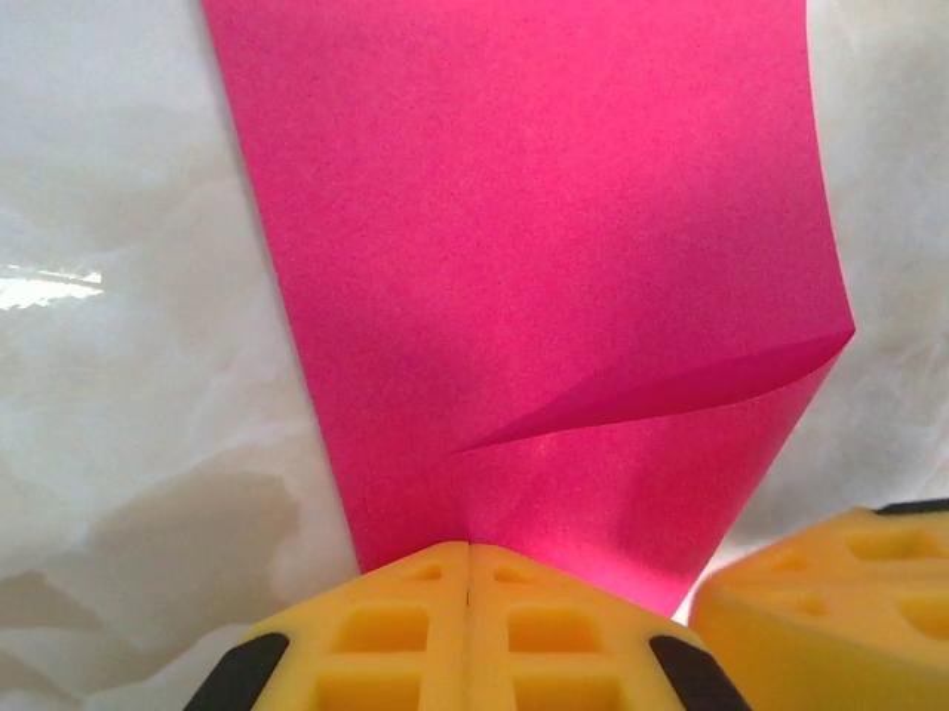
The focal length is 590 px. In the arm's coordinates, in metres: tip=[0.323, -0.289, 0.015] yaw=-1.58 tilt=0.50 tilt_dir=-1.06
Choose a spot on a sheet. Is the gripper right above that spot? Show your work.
Sheet: at (519, 222)
Where the gripper would land: (465, 567)
Error right in the image ≈ 0.008 m
Error up in the image ≈ 0.055 m
Image right, in the arm's axes = (cos(yaw), sin(yaw)) = (cos(-1.58), sin(-1.58)) = (-0.009, -1.000)
Image up, in the arm's axes = (-sin(yaw), cos(yaw)) = (1.000, -0.009)
Move = error right × image right + error up × image up = 0.008 × (-0.009, -1.000) + 0.055 × (1.000, -0.009) = (0.055, -0.008) m
Target = tip + move = (0.323, -0.289) + (0.055, -0.008) = (0.378, -0.297) m
Distance to move = √(0.055² + (-0.008)²) = 0.056 m
Lined up (within 0.02 m)? 0.056 ≥ 0.02, so no
